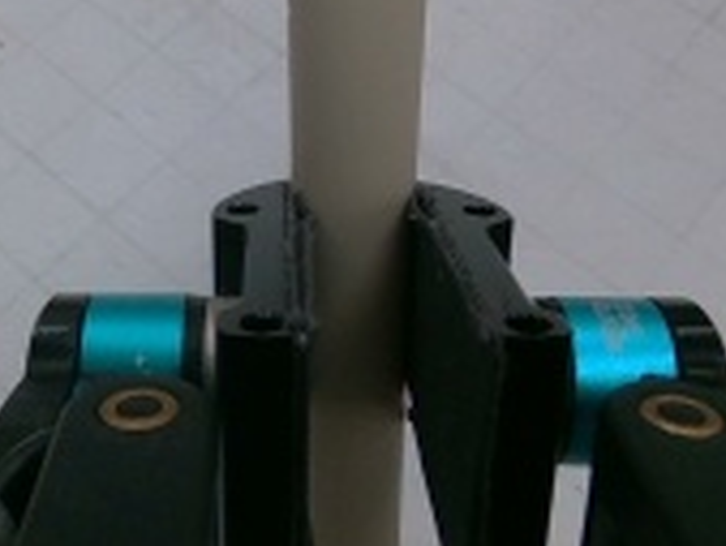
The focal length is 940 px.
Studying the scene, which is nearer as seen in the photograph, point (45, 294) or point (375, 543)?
point (375, 543)

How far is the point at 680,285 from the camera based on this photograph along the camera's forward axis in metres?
0.20

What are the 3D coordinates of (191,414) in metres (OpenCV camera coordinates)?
(-0.013, 0.010, 0.068)

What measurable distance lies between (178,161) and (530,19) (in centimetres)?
9.4

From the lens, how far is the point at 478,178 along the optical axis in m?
0.21

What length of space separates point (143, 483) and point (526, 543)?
3.5 centimetres

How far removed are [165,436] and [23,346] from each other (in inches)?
4.87

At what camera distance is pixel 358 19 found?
0.266ft

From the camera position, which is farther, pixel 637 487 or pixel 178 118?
pixel 178 118

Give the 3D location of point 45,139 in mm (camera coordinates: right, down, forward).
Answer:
(-71, -30, 200)

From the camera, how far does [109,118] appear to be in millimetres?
204

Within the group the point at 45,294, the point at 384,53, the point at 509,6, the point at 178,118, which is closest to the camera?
the point at 384,53

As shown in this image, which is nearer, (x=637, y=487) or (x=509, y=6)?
(x=637, y=487)

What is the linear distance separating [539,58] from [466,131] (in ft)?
0.10

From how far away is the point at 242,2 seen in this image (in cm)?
22.3

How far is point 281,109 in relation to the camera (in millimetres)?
210

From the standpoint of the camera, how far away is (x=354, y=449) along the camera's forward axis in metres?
0.10

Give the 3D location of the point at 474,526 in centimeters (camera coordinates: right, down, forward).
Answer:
(0.9, 2.1, 8.1)

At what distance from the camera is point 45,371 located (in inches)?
3.15

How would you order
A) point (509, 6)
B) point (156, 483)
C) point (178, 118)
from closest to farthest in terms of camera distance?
1. point (156, 483)
2. point (178, 118)
3. point (509, 6)

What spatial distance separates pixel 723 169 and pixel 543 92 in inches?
1.69

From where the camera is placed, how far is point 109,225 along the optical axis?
193 mm
